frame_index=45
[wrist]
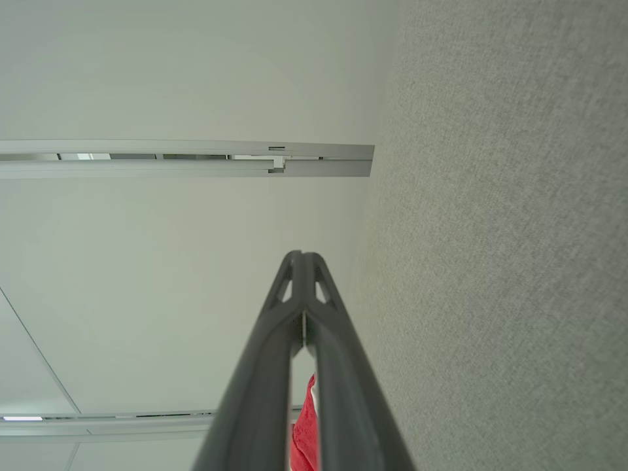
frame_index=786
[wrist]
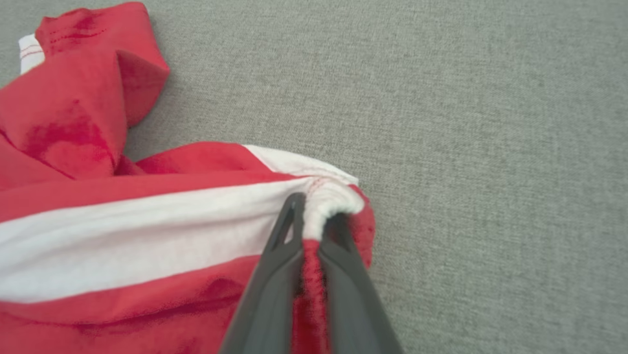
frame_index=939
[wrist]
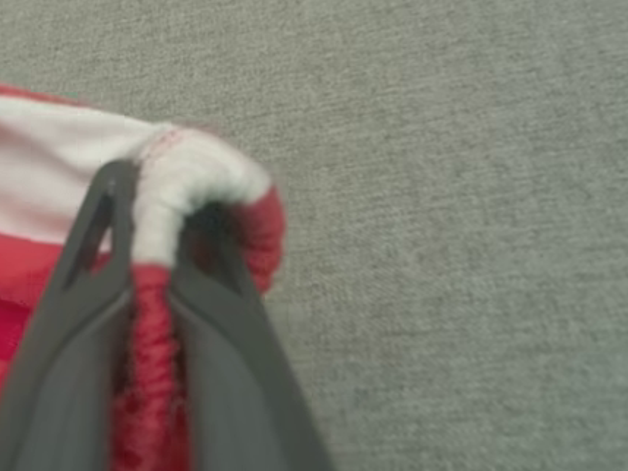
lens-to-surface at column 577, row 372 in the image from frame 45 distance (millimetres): 140
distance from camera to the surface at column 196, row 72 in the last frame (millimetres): 192
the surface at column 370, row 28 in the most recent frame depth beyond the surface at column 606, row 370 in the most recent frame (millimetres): 57
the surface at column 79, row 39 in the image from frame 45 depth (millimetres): 474
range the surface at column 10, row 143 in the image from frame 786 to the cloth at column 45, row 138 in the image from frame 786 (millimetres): 18
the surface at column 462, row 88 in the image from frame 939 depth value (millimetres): 177
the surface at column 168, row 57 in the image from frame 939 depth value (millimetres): 198
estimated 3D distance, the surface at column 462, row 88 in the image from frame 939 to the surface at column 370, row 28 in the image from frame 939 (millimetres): 32
